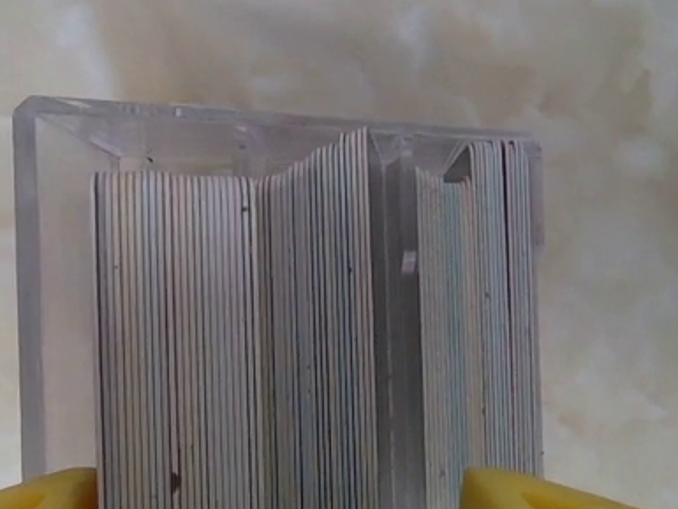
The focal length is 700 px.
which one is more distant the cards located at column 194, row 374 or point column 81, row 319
Point column 81, row 319

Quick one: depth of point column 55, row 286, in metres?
~0.153 metres

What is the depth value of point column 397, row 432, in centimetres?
~10.2 centimetres

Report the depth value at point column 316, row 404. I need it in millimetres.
~97 millimetres

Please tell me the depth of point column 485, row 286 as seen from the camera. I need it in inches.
~4.4 inches

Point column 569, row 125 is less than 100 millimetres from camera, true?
No

